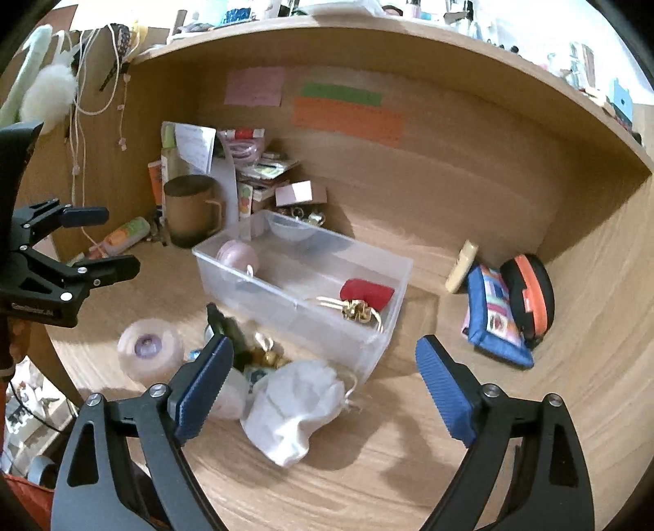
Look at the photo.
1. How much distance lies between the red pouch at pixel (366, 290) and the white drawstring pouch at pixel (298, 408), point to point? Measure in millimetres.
~220 mm
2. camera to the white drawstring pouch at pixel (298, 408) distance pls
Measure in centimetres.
~16.9 cm
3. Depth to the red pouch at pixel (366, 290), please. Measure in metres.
~0.359 m
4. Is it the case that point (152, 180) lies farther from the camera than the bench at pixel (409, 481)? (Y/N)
Y
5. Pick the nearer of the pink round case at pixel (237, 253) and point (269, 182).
the pink round case at pixel (237, 253)
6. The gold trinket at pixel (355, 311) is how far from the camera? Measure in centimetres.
~31.8 cm
